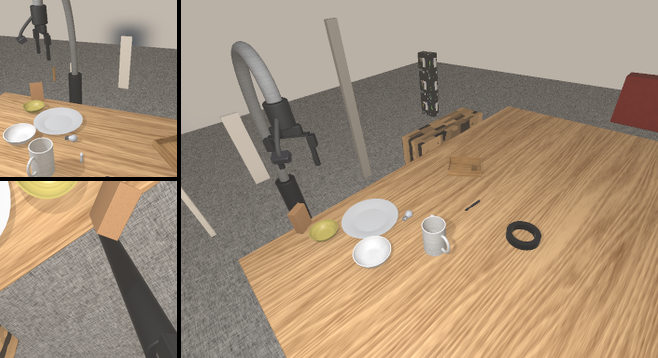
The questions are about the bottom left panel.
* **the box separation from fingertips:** 170 mm
